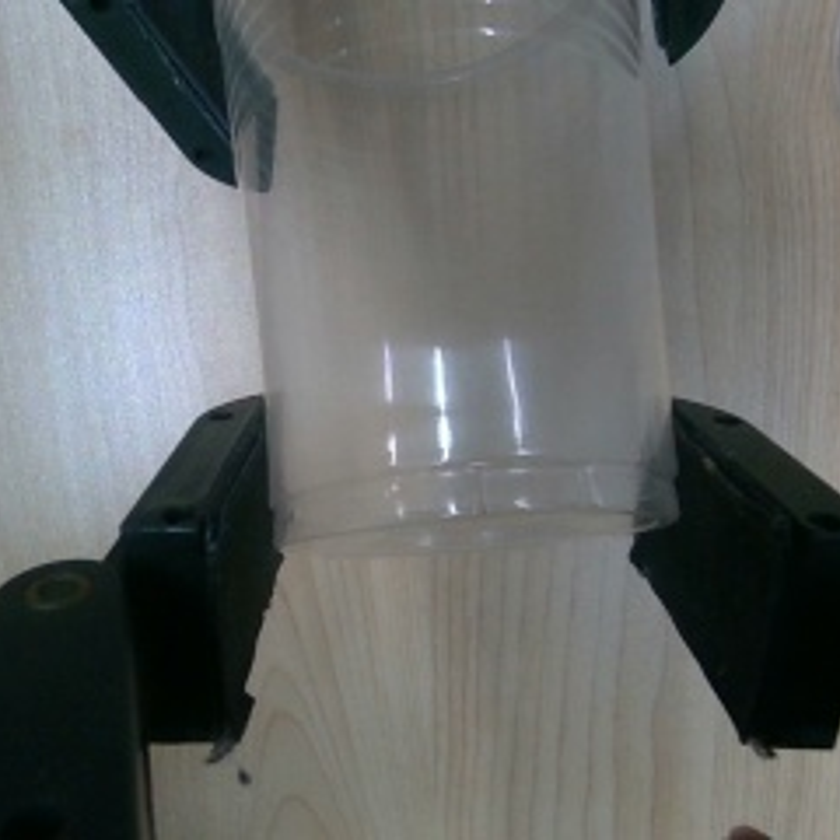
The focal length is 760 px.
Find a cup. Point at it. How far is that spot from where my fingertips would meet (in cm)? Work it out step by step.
Where the fingertips would meet: pixel (447, 478), depth ≈ 11.2 cm
Cup: pixel (442, 159), depth ≈ 7.9 cm
Ahead = object depth − fingertip depth = 7.9 − 11.2 = -3.3 cm
Right of the fingertips ≈ -0.3 cm
Down from the fingertips ≈ -3.6 cm
Distance = √(ahead² + right² + down²) = √((-3.3)² + (-0.3)² + (-3.6)²) = 4.9 cm
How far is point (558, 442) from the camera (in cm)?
7.9
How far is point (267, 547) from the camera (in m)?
0.094
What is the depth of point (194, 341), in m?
0.198
